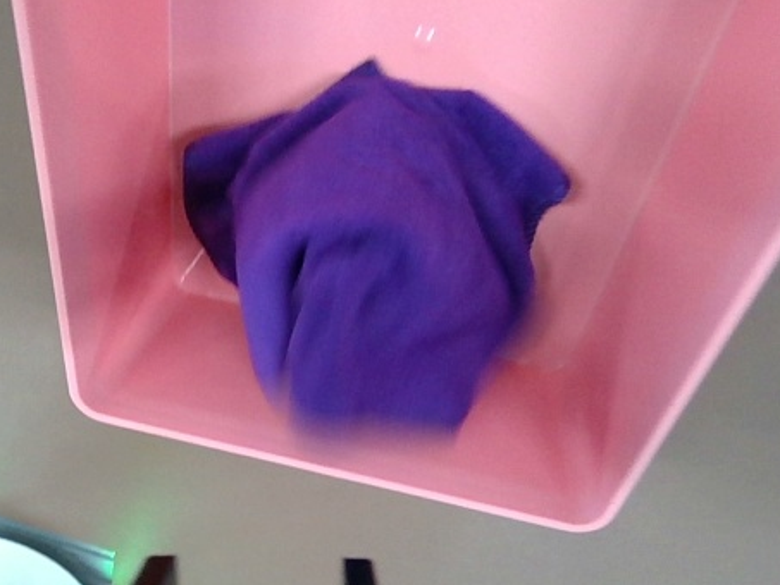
For the pink bin located at (679, 67) to come late in a sideways sweep across the picture, which side should the sweep start on, right or left?
Left.

If the image centre were the origin and the x-axis pointed right, would the pink bin located at (679, 67)'s x value be negative or positive?
Positive.

